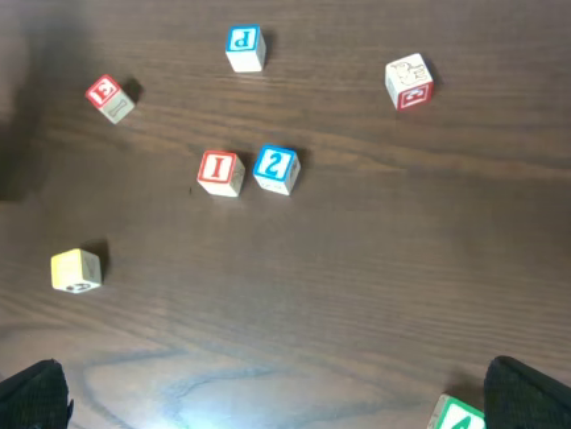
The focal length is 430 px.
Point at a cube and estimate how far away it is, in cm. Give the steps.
Location: (409, 81)
Edge pixels: (401, 60), (417, 103)
Size in pixels = sqrt((417 - 401)^2 + (103 - 60)^2) = 46 px
Actual size: about 3.9 cm
Distance from the camera = focal length * actual size / size in pixels = 430 * 3.9 / 46 = 36.5 cm
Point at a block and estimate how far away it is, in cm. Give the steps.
Location: (244, 38)
Edge pixels: (226, 48), (265, 48)
Size in pixels = 265 - 226 = 39 px
Actual size: about 3.8 cm
Distance from the camera = focal length * actual size / size in pixels = 430 * 3.8 / 39 = 41.9 cm
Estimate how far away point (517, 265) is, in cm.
32.5
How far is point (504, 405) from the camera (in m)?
0.088
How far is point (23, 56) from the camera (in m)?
0.510
